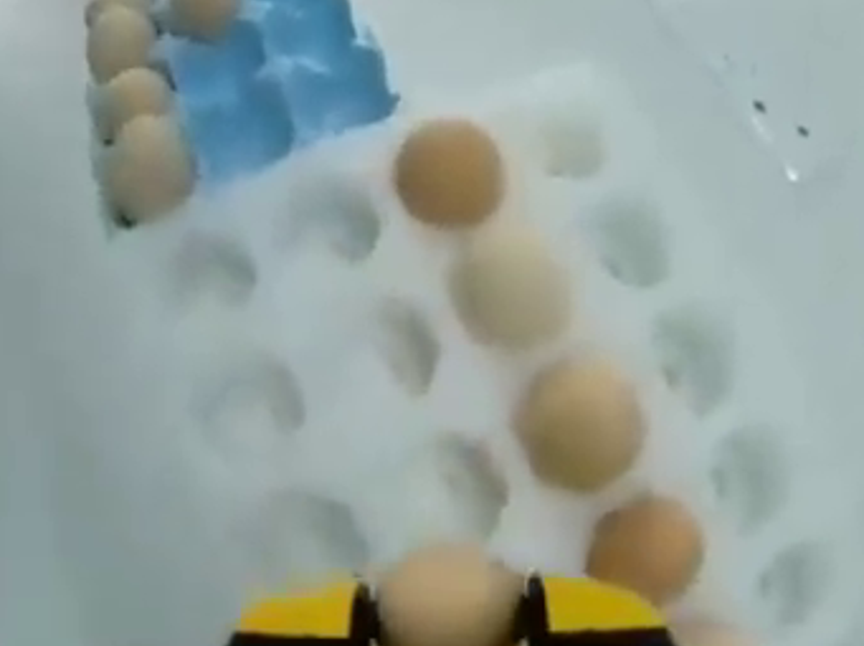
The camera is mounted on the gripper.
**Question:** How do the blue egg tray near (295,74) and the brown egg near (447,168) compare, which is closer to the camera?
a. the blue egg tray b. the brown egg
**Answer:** b. the brown egg

